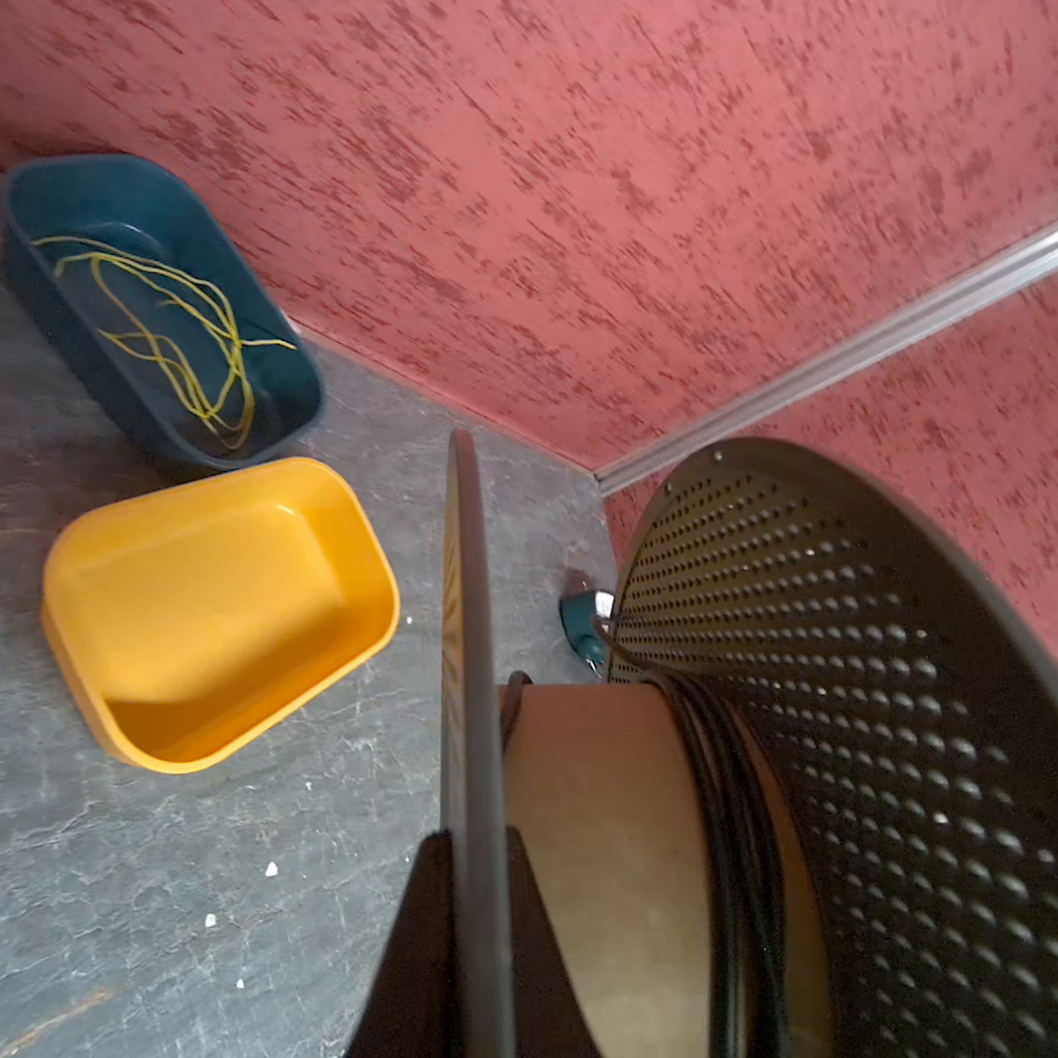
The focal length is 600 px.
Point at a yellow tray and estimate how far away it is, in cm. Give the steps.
Position in the image: (219, 585)
Opposite edges: (65, 678), (374, 535)
Span in the image = √((374 − 65)² + (678 − 535)²) = 340 px
True span ≈ 24.7 cm
Distance from the camera = focal length × true span / span in the image = 600 × 24.7 / 340 = 43.6 cm
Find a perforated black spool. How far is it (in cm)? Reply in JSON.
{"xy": [1013, 923], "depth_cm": 7.1}
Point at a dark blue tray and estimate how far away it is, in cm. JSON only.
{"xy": [114, 200], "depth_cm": 48.8}
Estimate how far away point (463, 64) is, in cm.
44.8
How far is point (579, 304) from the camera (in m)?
0.686
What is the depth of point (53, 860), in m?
0.347
